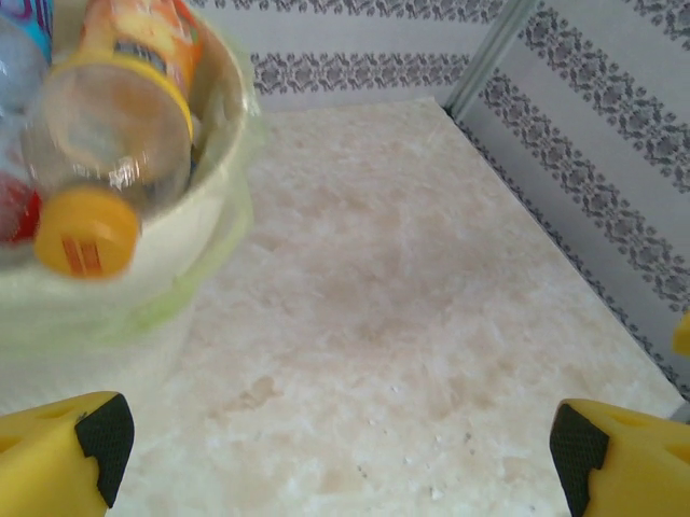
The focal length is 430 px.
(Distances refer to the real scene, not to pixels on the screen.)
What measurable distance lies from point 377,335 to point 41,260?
1.417ft

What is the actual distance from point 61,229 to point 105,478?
8.3 cm

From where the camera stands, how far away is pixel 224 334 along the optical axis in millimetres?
472

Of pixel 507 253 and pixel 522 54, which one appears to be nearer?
pixel 507 253

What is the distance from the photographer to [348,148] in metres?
0.721

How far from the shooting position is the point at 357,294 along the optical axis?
560mm

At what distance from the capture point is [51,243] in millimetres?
136

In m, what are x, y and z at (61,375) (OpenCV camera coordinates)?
(-0.159, 0.065, 0.242)

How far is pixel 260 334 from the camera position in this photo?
0.487 meters

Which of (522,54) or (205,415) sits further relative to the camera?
(522,54)

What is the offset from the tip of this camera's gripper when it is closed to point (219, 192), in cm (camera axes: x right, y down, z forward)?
(-6.0, -6.9, 11.8)

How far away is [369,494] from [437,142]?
0.628m

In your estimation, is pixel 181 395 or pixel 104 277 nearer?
pixel 104 277

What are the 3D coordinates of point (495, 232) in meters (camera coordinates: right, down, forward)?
(0.268, -0.051, 0.722)

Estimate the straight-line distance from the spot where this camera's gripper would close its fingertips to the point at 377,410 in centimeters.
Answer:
41.1

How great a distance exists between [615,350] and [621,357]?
0.50 inches

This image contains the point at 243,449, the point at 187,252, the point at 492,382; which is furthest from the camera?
the point at 492,382

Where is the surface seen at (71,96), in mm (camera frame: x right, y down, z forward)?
(-107, -67, 169)

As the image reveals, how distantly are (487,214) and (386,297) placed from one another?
11.49 inches

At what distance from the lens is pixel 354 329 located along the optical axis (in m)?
0.529

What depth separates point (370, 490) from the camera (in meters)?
0.430

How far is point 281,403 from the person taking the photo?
451 millimetres

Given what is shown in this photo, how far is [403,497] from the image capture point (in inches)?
17.19

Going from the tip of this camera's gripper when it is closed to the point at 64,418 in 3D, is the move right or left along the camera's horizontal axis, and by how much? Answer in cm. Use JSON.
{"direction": "left", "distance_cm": 5.1}

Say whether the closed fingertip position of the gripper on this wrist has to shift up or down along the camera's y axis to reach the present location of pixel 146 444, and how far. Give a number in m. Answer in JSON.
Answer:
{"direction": "down", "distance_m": 0.135}

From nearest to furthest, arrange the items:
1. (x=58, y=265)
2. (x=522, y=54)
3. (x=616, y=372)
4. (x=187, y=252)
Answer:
(x=58, y=265) < (x=187, y=252) < (x=616, y=372) < (x=522, y=54)

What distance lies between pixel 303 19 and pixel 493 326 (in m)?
0.514
